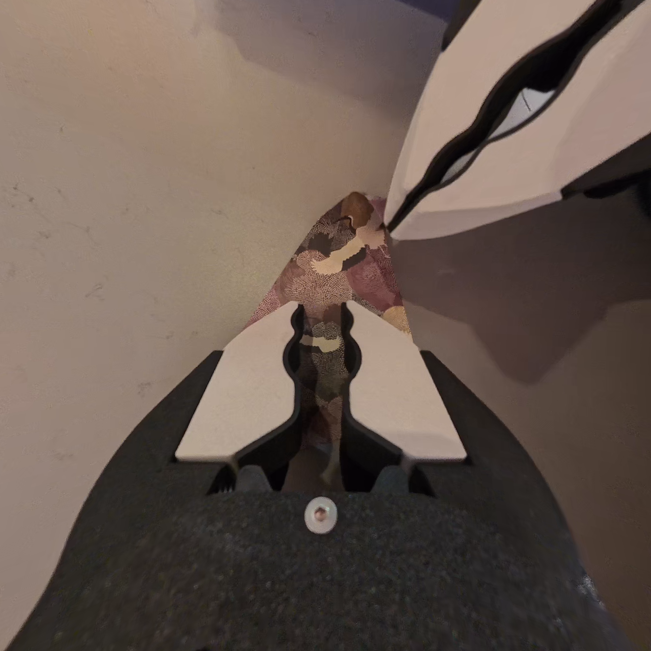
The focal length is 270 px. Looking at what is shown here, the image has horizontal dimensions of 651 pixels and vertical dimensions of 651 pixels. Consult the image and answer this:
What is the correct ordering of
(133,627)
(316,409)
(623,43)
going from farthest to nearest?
(316,409)
(623,43)
(133,627)

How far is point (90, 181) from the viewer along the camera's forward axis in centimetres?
15.1

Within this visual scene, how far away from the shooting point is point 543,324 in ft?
0.505

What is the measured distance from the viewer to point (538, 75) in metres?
0.086

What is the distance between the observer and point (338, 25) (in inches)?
6.98

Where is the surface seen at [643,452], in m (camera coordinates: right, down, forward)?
(0.169, 0.068, 0.145)

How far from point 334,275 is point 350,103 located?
112 millimetres

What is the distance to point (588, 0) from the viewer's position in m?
0.068

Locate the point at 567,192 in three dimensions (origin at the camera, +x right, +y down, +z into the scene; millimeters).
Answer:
(70, -39, 79)

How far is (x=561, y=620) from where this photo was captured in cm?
3.8

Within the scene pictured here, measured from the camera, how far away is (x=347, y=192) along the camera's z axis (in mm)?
160

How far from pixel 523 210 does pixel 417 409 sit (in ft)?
0.238

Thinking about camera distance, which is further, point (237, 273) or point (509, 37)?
point (237, 273)

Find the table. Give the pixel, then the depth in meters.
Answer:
(123, 176), 0.153 meters

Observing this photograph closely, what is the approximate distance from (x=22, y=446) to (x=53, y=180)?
138 millimetres

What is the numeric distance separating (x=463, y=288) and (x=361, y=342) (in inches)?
3.59

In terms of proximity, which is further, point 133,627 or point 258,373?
point 258,373

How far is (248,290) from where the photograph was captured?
147 mm
